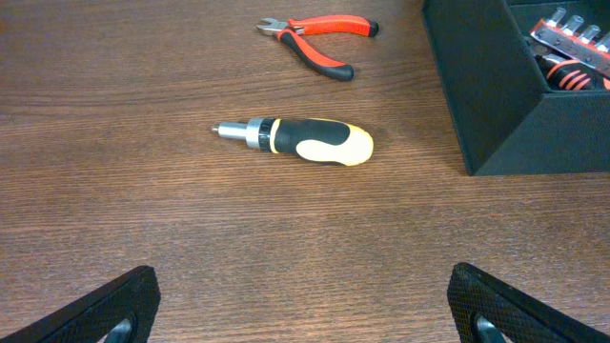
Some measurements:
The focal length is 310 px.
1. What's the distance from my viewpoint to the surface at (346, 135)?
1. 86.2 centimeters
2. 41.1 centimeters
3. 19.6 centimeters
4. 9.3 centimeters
3
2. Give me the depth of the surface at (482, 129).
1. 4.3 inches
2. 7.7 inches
2
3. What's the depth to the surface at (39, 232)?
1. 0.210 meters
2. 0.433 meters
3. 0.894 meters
1
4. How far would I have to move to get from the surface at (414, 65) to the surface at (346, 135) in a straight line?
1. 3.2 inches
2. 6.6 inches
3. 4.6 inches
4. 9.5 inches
3
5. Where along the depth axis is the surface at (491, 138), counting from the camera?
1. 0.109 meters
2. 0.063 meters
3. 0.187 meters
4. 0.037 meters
3
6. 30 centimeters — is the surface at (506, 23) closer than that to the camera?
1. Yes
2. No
1
